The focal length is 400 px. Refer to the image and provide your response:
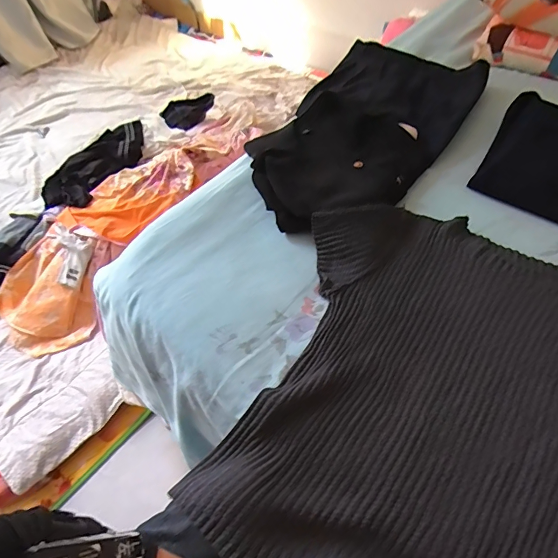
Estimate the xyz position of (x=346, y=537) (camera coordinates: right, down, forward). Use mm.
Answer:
(69, 267, 413)

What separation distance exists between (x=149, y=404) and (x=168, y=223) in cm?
33.1

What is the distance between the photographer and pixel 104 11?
207.2 centimetres

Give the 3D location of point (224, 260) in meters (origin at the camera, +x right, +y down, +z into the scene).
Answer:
(-0.083, -0.028, 0.614)

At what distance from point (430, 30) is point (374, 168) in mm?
537

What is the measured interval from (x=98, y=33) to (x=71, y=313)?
1.753 meters

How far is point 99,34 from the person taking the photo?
212.9cm

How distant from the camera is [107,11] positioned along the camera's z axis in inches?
81.89

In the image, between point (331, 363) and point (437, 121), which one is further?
point (437, 121)

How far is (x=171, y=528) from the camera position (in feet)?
1.334

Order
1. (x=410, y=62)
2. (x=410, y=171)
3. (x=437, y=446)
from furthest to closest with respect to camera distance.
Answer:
(x=410, y=62)
(x=410, y=171)
(x=437, y=446)

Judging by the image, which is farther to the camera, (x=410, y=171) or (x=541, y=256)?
(x=410, y=171)

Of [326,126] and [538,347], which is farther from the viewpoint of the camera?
[326,126]

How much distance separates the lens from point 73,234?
112.1 centimetres

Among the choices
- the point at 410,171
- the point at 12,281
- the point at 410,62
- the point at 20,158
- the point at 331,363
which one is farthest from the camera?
the point at 20,158

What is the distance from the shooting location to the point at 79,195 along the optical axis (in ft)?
4.065

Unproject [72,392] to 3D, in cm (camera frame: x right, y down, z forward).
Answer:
(-51.0, 28.1, 99.3)

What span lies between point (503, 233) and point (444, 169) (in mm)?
166

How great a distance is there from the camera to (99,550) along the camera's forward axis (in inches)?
10.35

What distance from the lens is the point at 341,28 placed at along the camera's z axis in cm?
167.5

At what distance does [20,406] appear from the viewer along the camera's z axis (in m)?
0.979

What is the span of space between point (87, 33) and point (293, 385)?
2.296 metres

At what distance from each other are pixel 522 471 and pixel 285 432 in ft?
0.837
